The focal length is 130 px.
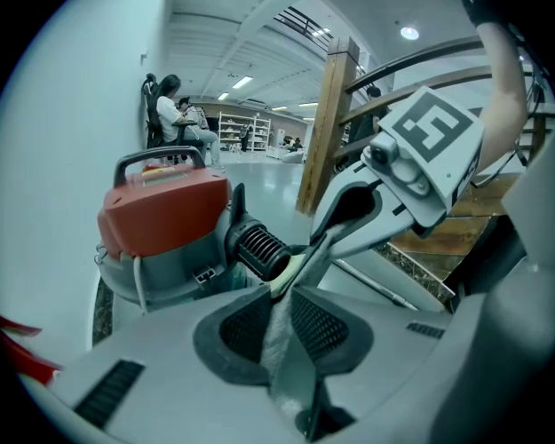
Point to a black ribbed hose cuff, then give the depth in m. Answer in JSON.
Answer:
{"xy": [260, 248], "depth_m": 0.145}

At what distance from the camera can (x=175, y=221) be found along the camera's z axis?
123 millimetres

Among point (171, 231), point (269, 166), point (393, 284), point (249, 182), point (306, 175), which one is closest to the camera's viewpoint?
point (171, 231)

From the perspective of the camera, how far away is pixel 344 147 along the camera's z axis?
71.5 cm

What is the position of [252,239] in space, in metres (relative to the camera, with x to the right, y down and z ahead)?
(-0.029, 0.020, 0.155)

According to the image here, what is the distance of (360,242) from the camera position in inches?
4.61

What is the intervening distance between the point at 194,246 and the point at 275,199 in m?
1.119

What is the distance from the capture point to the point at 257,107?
4.994 meters

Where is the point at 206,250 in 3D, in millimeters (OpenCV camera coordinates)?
(-93, 38, 163)

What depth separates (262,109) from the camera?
5039 millimetres

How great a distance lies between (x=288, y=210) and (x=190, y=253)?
95.3cm

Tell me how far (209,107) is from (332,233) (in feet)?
22.289

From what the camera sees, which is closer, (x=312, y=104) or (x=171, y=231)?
(x=171, y=231)

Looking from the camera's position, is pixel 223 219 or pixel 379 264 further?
pixel 379 264

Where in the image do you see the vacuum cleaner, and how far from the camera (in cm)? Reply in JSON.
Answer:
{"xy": [162, 218], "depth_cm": 11.2}

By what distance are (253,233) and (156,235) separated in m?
0.107

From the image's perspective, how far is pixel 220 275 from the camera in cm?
17.7

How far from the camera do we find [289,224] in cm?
91.0

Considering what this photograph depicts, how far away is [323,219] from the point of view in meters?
0.154
